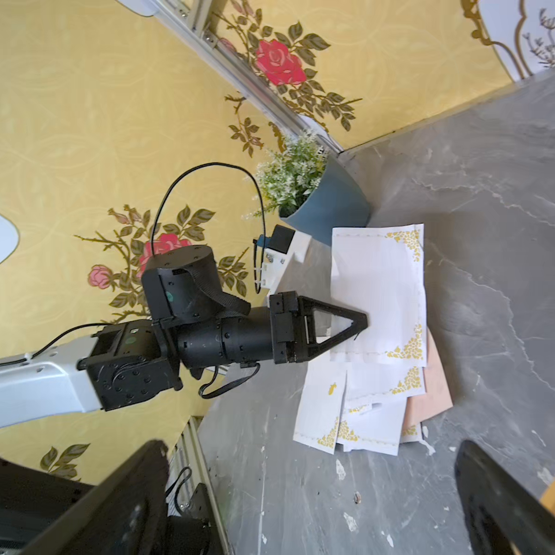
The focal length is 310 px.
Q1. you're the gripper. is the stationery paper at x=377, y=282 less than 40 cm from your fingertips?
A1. Yep

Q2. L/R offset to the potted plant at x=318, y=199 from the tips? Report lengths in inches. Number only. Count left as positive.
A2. -0.8

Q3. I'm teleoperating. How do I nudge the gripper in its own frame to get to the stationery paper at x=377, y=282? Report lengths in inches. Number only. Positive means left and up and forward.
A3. -2.9, -2.2, 8.6

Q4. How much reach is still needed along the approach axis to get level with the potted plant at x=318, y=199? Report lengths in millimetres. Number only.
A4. 418

